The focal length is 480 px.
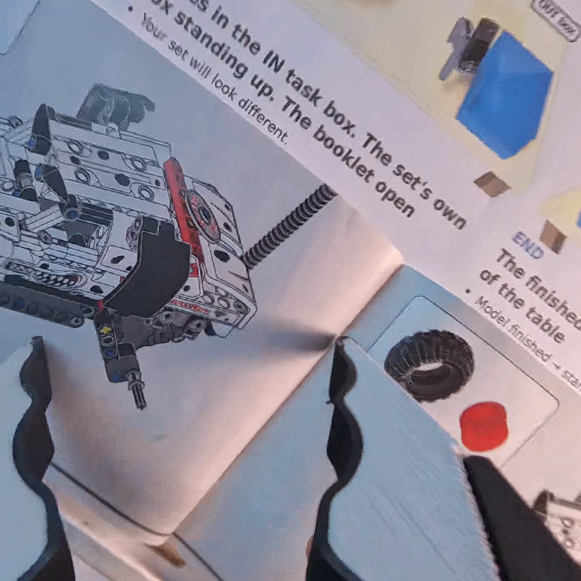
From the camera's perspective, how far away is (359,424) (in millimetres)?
99

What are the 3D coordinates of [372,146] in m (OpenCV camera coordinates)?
(0.022, -0.040, 0.162)

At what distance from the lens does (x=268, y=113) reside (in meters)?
0.157

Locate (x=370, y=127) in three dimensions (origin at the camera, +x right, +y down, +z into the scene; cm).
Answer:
(2.1, -4.5, 16.2)

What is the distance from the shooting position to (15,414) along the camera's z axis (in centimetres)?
8.6

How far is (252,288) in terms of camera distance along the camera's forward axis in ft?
0.488

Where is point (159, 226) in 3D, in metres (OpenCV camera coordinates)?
(-0.040, -0.018, 0.146)

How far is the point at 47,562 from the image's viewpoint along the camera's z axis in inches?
2.24

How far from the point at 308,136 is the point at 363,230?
3.3 centimetres

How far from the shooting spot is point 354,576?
64 millimetres

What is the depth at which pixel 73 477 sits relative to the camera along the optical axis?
0.459 feet

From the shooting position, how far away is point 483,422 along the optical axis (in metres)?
0.159

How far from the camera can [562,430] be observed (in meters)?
0.164
